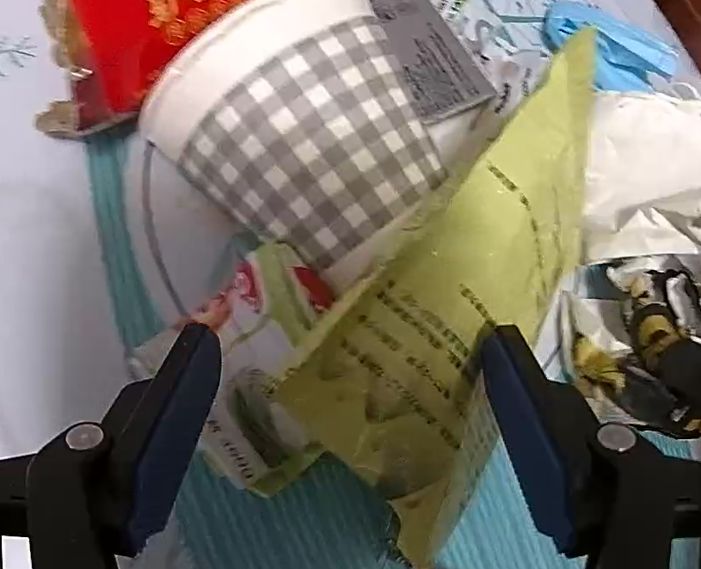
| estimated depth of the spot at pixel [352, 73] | 0.137 metres |
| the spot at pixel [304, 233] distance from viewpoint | 0.144 metres |
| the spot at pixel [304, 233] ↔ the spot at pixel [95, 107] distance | 0.071 metres |
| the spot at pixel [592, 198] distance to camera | 0.213 metres |
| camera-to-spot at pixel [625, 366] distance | 0.178 metres |
